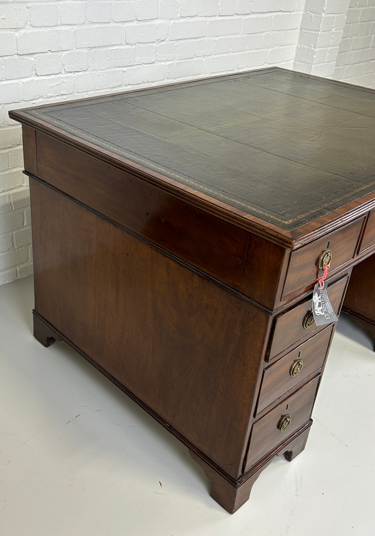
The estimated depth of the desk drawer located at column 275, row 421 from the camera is 207.4 centimeters.
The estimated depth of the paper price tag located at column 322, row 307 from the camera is 191.0 centimeters.
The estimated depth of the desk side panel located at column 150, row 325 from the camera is 212.6 centimeters.
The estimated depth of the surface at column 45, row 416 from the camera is 230.2 centimeters.
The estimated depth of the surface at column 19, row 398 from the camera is 235.4 centimeters.
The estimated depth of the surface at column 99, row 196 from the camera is 210.3 centimeters.
